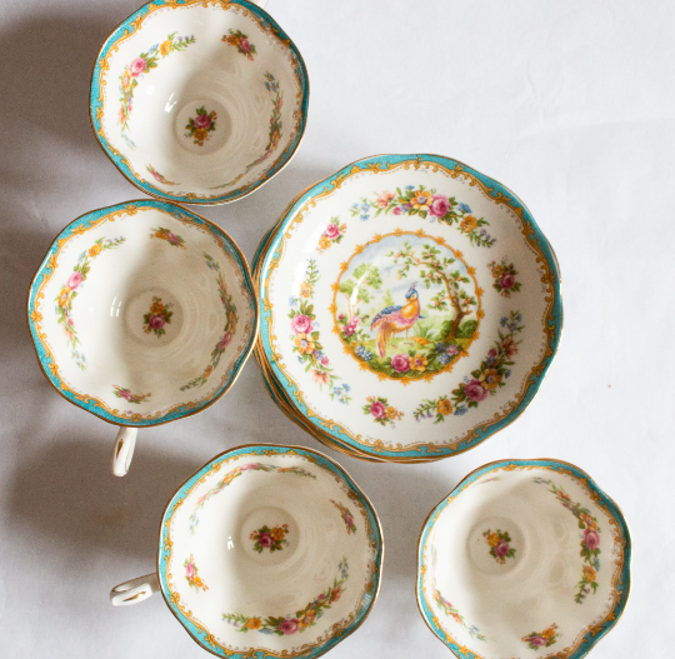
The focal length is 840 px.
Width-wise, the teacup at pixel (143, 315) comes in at 10.0 cm.
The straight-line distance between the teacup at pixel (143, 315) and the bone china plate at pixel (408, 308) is 12.0 cm.
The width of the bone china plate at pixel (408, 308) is 13.7 cm.
